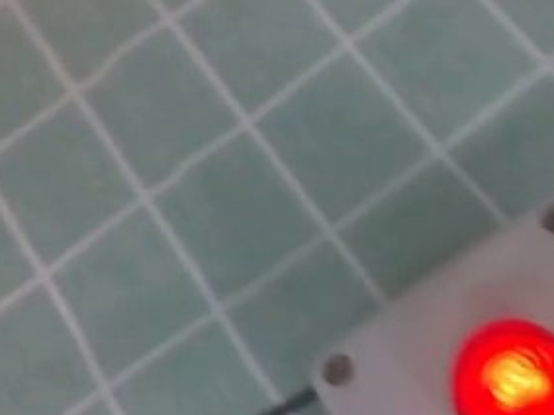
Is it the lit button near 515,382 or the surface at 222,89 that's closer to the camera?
The lit button near 515,382
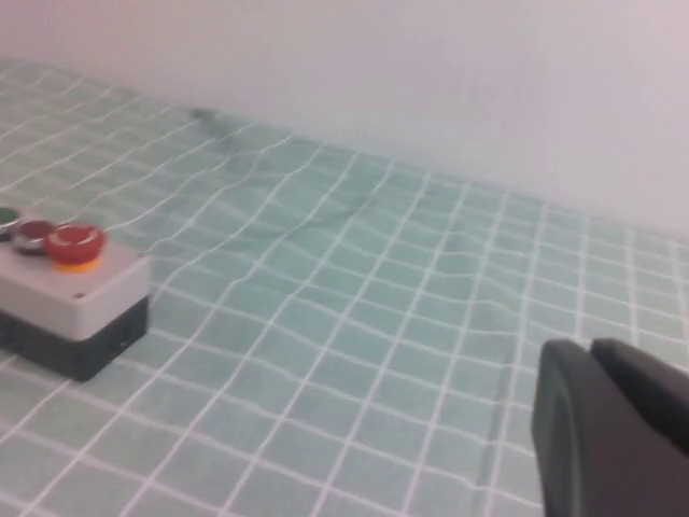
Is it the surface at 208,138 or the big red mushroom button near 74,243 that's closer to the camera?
The big red mushroom button near 74,243
